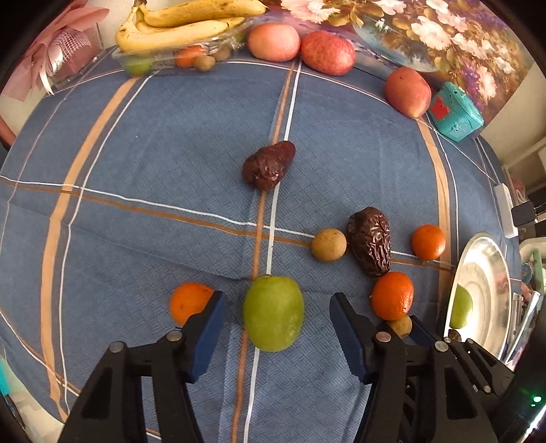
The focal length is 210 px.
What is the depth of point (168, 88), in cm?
17.8
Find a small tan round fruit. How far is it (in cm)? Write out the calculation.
Location: (328, 245)
Opposite edges: (311, 245), (346, 245)
Size in pixels = 346 − 311 = 35 px
Physical size ≈ 2.6 cm
Depth = focal length × physical size / size in pixels = 210 × 2.6 / 35 = 15.6 cm
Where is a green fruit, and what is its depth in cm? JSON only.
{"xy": [273, 302], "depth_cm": 11.7}
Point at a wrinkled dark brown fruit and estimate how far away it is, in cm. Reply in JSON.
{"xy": [368, 231], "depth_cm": 14.3}
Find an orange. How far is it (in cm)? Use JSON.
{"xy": [391, 297], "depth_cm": 13.5}
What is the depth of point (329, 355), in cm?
14.4
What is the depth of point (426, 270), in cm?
17.4
